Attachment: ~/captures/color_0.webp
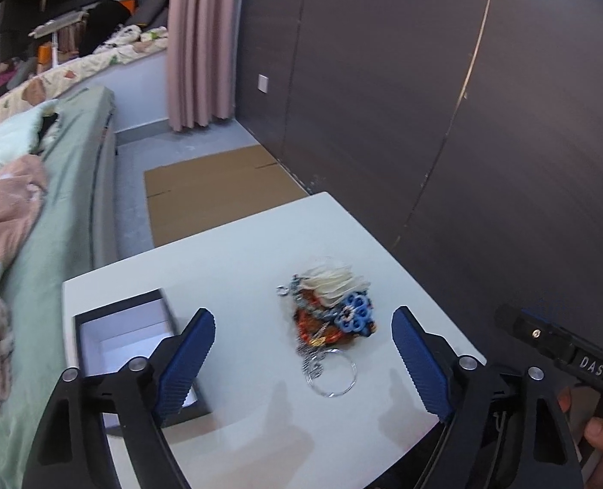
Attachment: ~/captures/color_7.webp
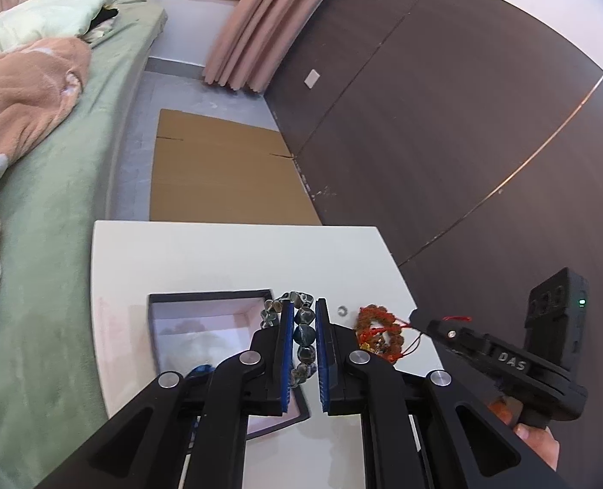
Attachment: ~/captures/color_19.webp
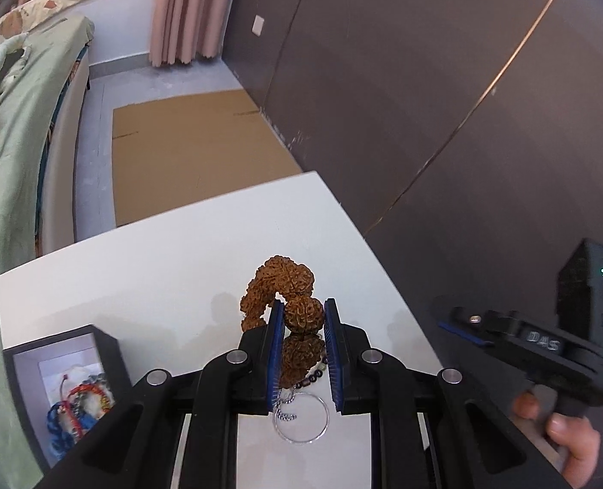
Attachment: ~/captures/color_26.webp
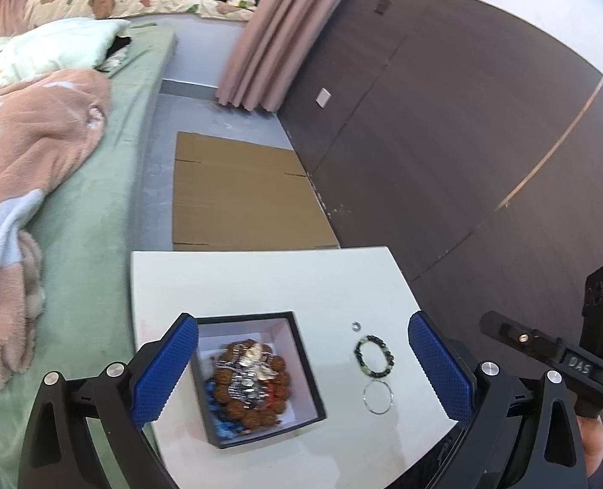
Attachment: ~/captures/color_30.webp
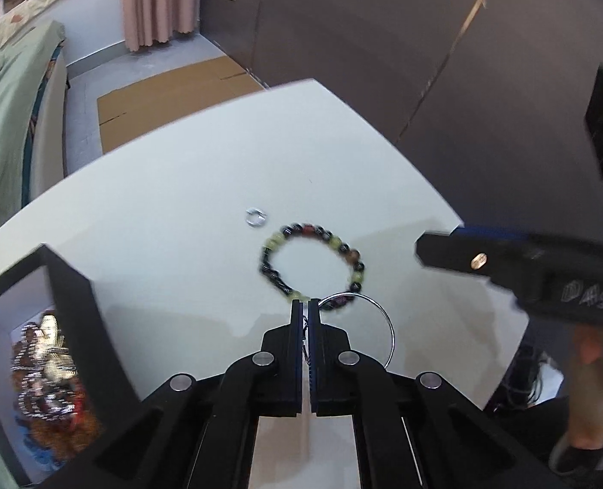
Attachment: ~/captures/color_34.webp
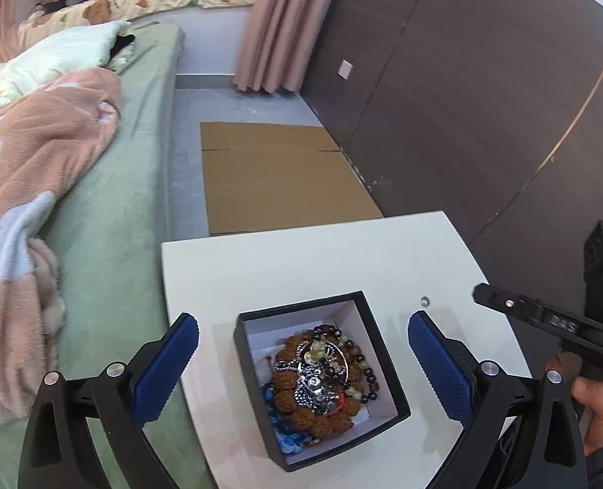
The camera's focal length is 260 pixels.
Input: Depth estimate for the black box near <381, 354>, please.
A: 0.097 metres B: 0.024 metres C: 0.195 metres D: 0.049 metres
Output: C
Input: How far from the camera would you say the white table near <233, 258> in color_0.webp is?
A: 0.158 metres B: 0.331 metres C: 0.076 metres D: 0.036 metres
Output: B
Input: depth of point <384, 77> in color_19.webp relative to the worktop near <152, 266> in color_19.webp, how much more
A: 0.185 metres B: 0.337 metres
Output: B
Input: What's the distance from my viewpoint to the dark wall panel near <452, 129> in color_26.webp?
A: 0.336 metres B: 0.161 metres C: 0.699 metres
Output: C
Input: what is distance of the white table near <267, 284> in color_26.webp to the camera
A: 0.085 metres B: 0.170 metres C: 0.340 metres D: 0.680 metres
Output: C
